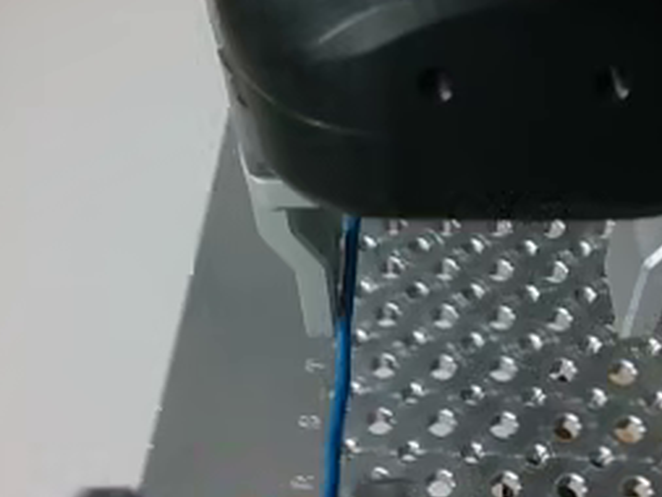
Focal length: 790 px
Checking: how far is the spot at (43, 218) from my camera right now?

32.3 cm

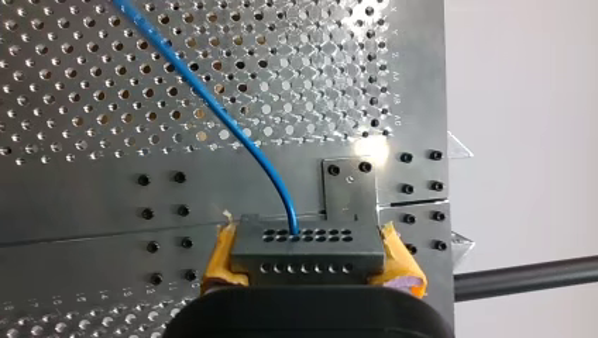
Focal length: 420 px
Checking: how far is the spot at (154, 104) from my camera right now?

36.8 cm

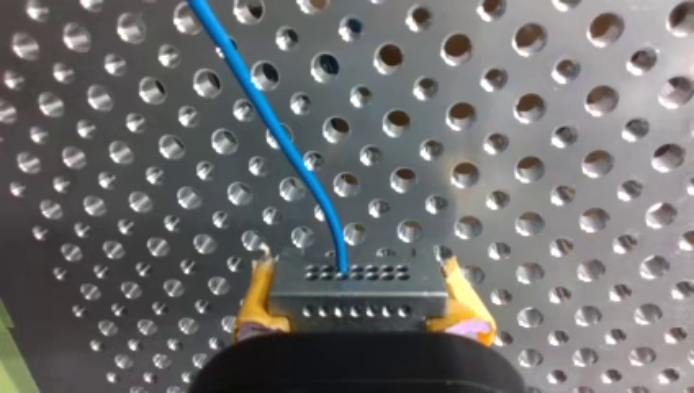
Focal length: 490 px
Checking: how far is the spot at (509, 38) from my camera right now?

14.2 cm

